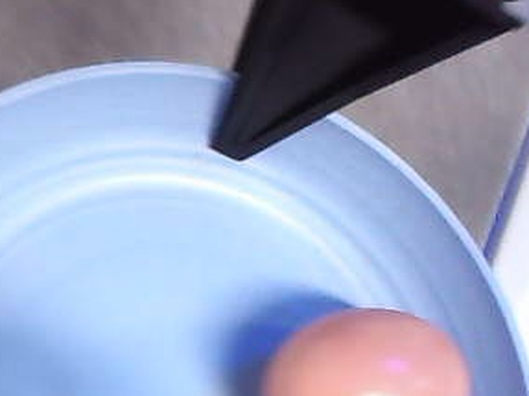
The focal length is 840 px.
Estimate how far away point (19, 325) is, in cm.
23.3
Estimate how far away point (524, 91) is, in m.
0.407
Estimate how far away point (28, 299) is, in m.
0.235
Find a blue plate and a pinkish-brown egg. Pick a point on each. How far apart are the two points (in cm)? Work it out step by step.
Blue plate: at (43, 315), depth ≈ 23.6 cm
Pinkish-brown egg: at (365, 389), depth ≈ 20.1 cm
Gap across the image ≈ 8.4 cm
Depth gap = 23.6 - 20.1 = 3.5 cm
Distance = √(gap across the image² + depth gap²) = √(8.4² + 3.5²) = 9.1 cm
